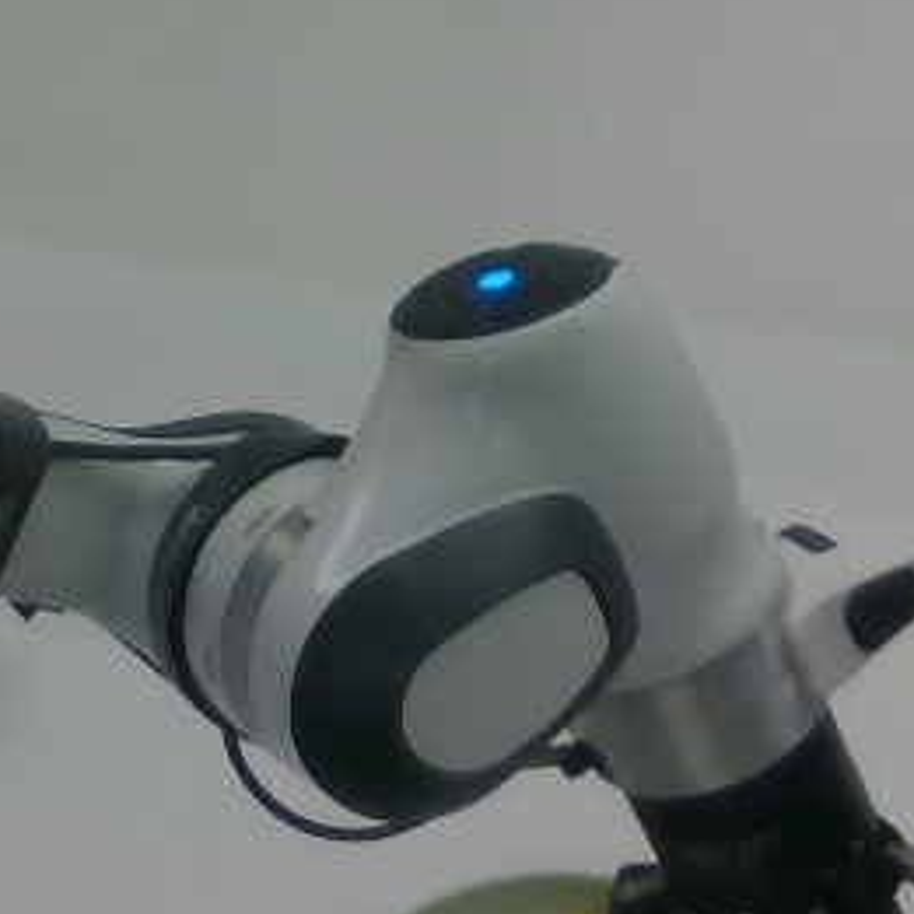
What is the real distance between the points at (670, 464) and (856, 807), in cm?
16.2
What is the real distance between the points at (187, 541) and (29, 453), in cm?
5.7
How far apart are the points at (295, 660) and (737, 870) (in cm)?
19.5
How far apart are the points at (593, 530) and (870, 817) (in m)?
0.179
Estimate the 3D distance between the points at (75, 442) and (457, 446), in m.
0.129
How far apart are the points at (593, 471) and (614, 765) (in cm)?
12.0
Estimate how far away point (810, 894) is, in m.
0.727
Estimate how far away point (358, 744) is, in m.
0.603
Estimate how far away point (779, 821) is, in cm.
68.8
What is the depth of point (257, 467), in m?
0.679
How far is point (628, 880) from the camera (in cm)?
78.0
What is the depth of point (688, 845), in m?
0.702
